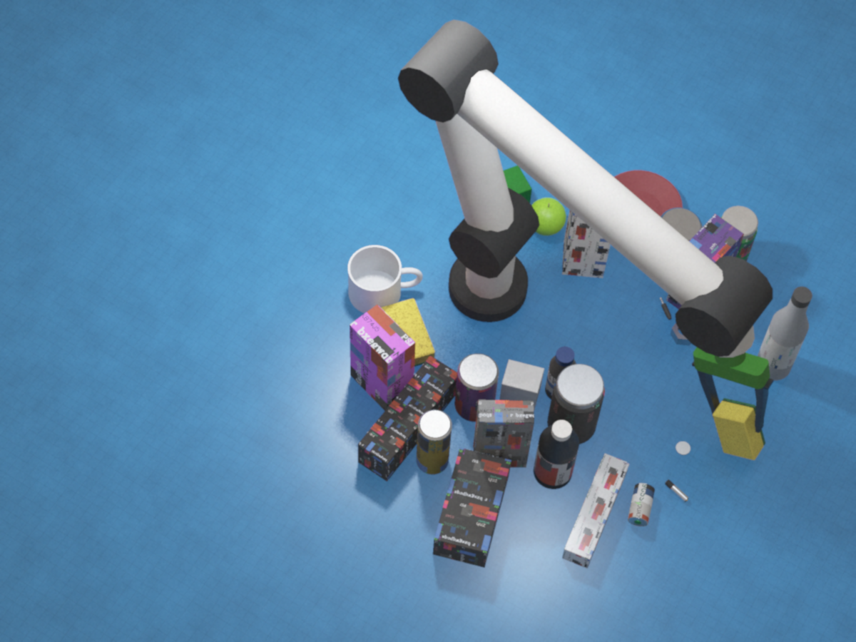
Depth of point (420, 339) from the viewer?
Approx. 2.92 meters

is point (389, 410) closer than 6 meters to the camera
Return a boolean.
True

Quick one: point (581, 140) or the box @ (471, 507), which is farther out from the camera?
Point (581, 140)

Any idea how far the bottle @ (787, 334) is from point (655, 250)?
Approx. 0.36 meters

